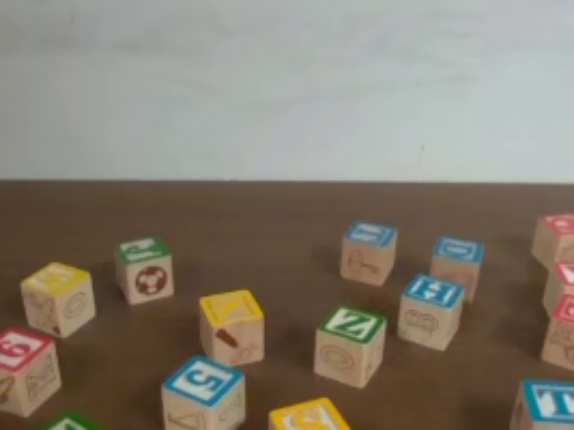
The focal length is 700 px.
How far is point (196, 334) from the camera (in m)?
0.42
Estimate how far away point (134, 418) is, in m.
0.36
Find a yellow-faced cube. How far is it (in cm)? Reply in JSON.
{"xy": [59, 299], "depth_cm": 41.0}
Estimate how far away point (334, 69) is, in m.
0.58
